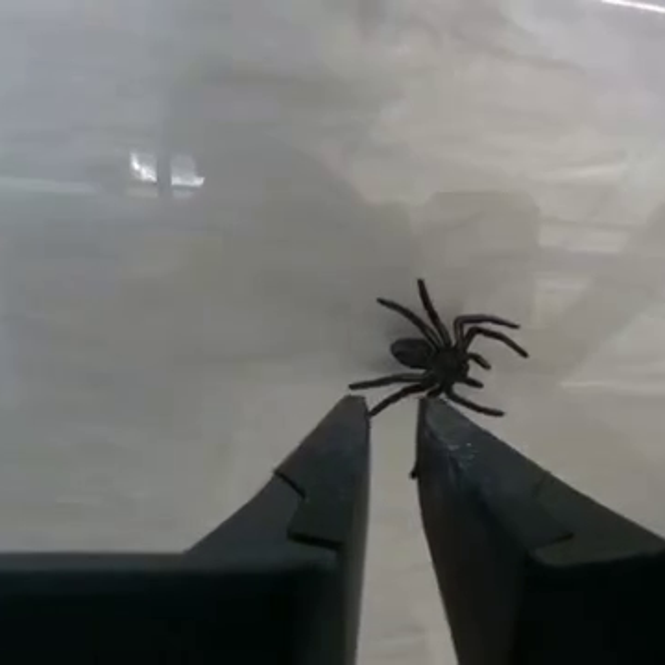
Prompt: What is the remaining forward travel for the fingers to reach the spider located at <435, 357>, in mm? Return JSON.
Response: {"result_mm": 19}

